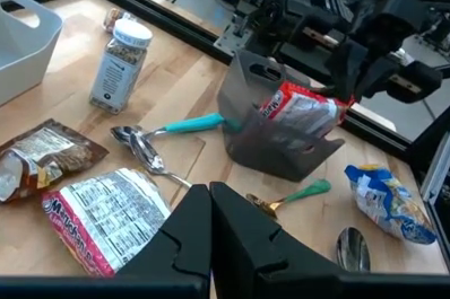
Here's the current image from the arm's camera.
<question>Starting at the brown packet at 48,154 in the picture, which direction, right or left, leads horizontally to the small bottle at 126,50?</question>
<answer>right</answer>
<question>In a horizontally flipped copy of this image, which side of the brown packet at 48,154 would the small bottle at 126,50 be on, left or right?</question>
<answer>left</answer>
